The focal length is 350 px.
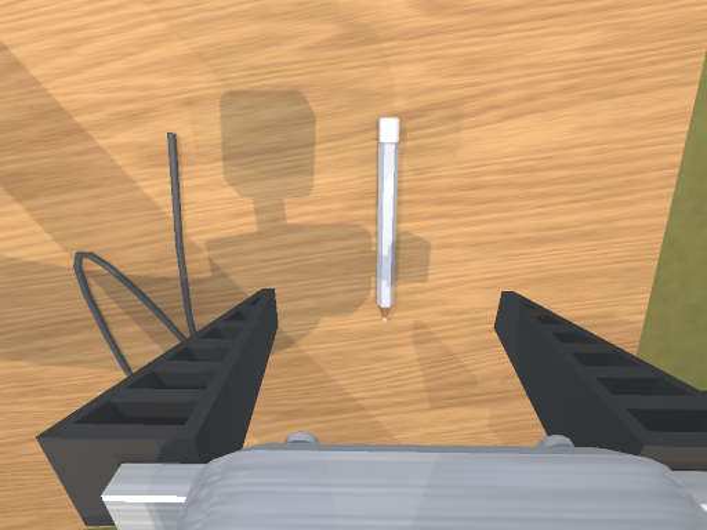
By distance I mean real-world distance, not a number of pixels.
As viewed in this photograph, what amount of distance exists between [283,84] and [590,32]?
6.00 inches

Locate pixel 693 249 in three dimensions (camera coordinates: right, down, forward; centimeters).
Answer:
(102.3, -4.8, 105.1)

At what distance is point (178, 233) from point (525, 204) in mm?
207

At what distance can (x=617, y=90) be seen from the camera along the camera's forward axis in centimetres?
18.0

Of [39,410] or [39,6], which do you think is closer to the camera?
[39,6]

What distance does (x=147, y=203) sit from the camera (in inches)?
8.12

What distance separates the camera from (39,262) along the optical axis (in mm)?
223

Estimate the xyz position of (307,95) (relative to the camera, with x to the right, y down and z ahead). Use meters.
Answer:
(-0.024, -0.088, 0.182)

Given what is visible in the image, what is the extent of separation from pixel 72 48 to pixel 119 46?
24mm

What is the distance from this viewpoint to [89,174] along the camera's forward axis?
0.654ft

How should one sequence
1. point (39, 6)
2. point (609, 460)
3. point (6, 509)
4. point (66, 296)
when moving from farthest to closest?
point (6, 509)
point (66, 296)
point (39, 6)
point (609, 460)

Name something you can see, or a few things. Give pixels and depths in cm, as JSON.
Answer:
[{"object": "pencil", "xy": [387, 210], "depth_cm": 19.7}]

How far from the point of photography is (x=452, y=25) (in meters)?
0.17

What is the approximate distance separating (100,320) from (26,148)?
0.11 meters

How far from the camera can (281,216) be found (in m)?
0.21

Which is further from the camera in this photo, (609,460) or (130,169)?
(130,169)

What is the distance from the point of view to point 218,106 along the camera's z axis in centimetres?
18.4

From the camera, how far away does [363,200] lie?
0.673ft
